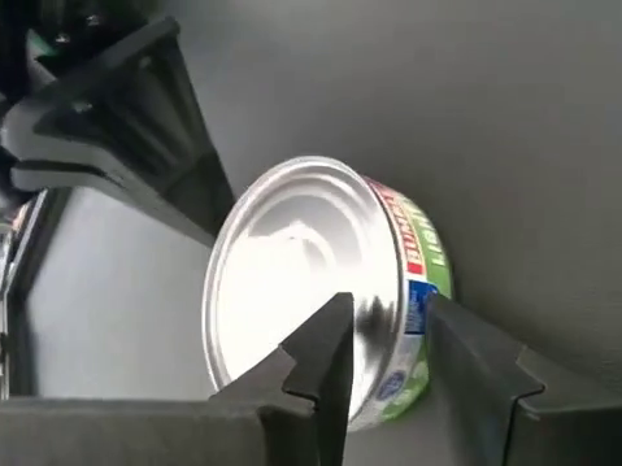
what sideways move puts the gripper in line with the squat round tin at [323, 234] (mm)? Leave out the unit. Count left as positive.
19
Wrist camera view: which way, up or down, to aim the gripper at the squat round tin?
up
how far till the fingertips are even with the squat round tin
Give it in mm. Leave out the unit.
17
